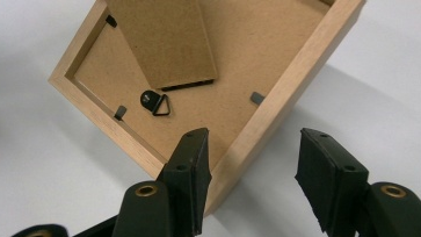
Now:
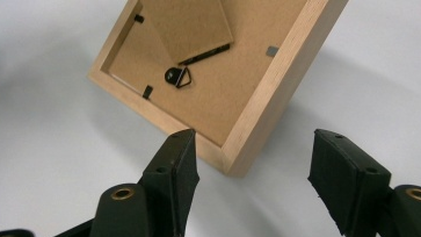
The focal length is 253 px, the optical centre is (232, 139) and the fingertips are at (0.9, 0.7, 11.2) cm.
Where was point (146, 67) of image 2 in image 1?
[119, 83]
